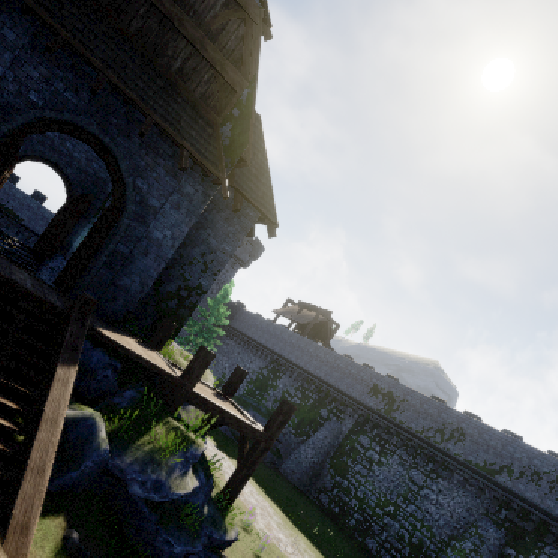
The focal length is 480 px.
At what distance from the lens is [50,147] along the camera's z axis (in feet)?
70.7

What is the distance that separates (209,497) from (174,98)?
32.7 ft

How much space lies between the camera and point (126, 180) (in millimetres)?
12121

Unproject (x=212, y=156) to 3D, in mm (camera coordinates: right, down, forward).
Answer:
(-1782, -3080, 12807)

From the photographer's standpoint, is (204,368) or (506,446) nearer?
(204,368)

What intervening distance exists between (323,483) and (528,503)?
13788 millimetres

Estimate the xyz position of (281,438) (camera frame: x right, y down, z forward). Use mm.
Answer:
(101, 12503, 36133)

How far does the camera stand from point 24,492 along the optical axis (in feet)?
19.8

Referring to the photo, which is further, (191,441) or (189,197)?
(189,197)

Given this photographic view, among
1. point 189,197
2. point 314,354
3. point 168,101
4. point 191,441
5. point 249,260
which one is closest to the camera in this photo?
point 191,441

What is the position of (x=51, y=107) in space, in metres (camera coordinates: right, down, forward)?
(-5.30, -3.91, 11.31)

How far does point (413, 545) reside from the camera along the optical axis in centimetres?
2649

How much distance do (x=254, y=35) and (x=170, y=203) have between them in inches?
193

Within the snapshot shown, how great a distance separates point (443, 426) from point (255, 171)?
67.6 feet

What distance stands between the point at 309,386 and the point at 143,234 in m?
30.2

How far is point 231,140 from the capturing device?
13.6m

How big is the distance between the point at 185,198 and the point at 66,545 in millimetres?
9008

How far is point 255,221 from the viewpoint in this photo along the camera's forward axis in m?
17.7

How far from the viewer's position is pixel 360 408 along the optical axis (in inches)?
1368

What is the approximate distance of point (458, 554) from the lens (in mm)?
23457

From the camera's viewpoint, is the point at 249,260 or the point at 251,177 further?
the point at 249,260

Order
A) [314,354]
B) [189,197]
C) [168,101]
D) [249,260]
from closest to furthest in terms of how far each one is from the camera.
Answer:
1. [168,101]
2. [189,197]
3. [314,354]
4. [249,260]

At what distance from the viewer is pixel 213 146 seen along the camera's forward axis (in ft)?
42.7
